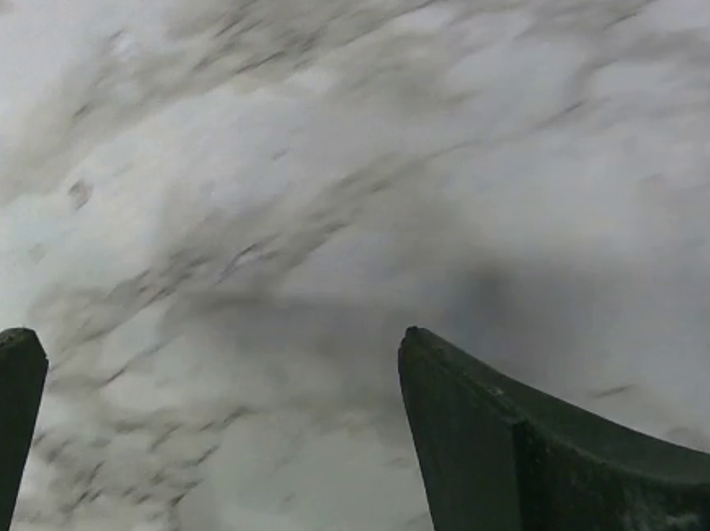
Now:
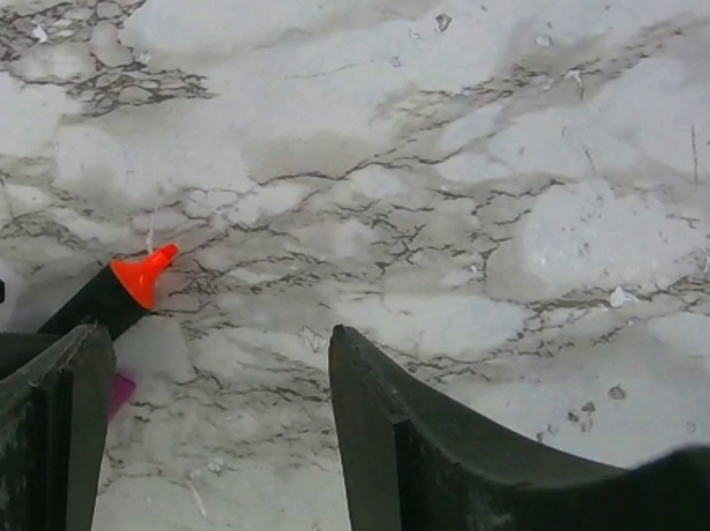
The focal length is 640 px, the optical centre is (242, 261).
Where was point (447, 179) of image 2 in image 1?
[117, 407]
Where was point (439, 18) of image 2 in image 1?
[75, 189]
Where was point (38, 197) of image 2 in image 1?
out of view
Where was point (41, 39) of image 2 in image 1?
out of view
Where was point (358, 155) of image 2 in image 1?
hidden
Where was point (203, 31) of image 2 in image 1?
out of view
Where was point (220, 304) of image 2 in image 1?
out of view
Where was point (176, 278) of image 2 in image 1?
out of view
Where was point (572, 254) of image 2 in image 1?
[274, 507]
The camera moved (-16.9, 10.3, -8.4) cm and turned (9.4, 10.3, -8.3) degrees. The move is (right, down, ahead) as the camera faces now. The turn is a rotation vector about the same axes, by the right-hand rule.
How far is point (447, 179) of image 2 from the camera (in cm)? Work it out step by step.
Match in image 1: (117, 407)
Lens distortion: small
With the camera's turn undone = (117, 407) rotated by (-9.4, -10.3, 8.3) degrees = (-49, 504)
Parallax in x = -49 - 447 = -496 px
Pixels from centre = -49 - 242 = -291 px
Depth = (focal length * move right - pixels from centre * move ahead) / parallax = (640 * (-16.9) - (-291) * (-8.4)) / (-496) = (-10816 - 2444.4) / (-496) = -13260.4 / (-496) = 26.7 cm
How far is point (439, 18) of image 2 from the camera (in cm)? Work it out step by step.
Match in image 1: (75, 189)
Lens distortion: small
With the camera's turn undone = (75, 189) rotated by (-9.4, -10.3, 8.3) degrees = (-48, 260)
Parallax in x = -48 - 439 = -487 px
Pixels from centre = -48 - 242 = -290 px
Depth = (focal length * move right - pixels from centre * move ahead) / parallax = (640 * (-16.9) - (-290) * (-8.4)) / (-487) = (-10816 - 2436) / (-487) = -13252 / (-487) = 27.2 cm
